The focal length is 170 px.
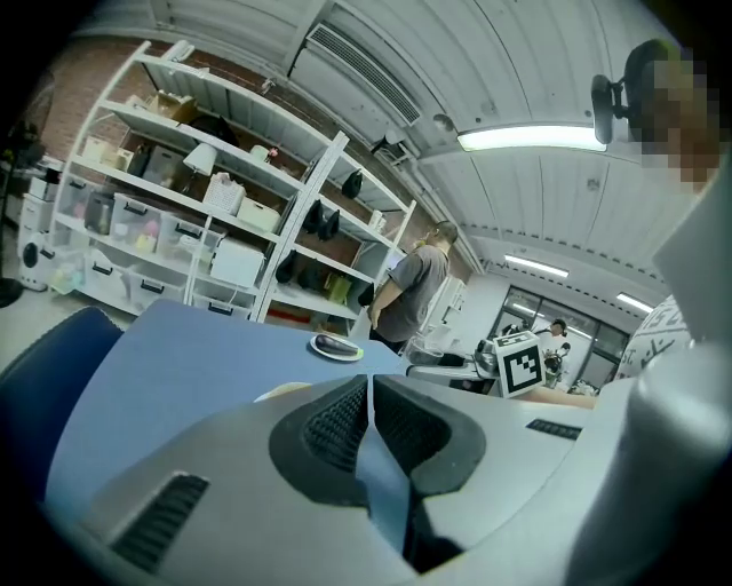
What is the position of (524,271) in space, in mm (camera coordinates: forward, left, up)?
(3518, -4039, 476)

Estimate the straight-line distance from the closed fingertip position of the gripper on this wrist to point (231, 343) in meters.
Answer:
0.355

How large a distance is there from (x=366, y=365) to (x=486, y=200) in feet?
9.727

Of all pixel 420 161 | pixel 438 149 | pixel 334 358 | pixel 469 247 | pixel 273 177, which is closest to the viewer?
pixel 334 358

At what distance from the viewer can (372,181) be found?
138.4cm

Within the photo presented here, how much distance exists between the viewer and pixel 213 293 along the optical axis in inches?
39.68

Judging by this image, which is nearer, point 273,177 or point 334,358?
point 334,358

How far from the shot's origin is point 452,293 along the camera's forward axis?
3.737 m

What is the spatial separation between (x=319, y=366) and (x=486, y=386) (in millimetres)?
348

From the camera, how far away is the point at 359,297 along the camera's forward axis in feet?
5.671

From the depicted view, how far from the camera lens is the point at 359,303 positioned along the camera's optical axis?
5.639 ft

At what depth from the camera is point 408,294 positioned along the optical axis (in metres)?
1.110

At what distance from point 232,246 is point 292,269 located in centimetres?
44.0

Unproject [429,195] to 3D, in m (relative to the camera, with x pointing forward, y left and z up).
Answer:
(2.258, -0.913, 1.391)

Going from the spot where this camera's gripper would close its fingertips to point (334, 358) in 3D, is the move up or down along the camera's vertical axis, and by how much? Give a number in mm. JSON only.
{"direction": "down", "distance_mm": 136}

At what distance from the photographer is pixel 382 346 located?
2.362ft

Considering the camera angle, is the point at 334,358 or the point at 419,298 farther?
the point at 419,298

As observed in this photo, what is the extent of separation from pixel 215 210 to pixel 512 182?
117.94 inches

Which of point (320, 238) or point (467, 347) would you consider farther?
point (467, 347)

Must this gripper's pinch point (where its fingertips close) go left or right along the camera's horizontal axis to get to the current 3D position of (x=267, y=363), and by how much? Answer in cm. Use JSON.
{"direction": "left", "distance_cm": 21.3}

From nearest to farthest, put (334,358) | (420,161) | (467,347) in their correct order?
(334,358) < (420,161) < (467,347)

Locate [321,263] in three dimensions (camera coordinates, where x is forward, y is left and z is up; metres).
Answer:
(1.945, 0.518, 0.307)

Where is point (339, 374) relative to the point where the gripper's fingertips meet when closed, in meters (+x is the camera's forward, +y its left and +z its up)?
(0.285, 0.076, -0.154)

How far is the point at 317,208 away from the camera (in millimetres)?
1173

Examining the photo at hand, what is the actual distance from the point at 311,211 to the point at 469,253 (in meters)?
3.535

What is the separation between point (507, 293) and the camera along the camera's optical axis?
3.843 meters

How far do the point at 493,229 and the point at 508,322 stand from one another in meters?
2.604
